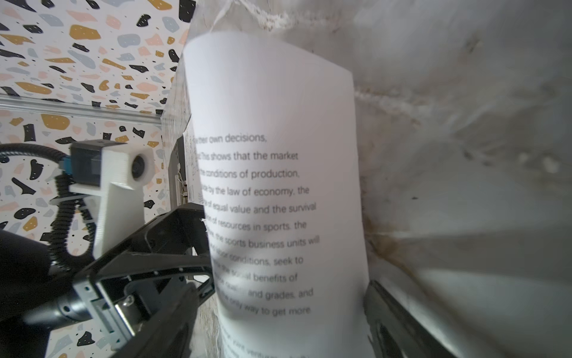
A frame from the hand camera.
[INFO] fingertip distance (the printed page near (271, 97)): 0.08 m
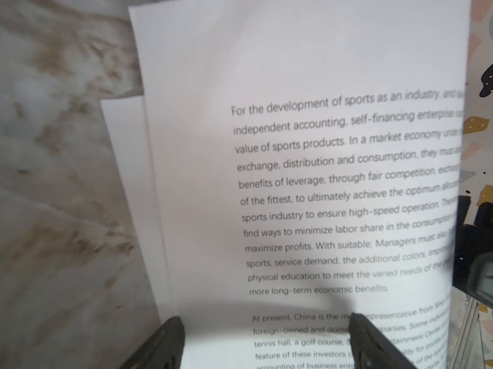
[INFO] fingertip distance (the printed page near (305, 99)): 0.09 m
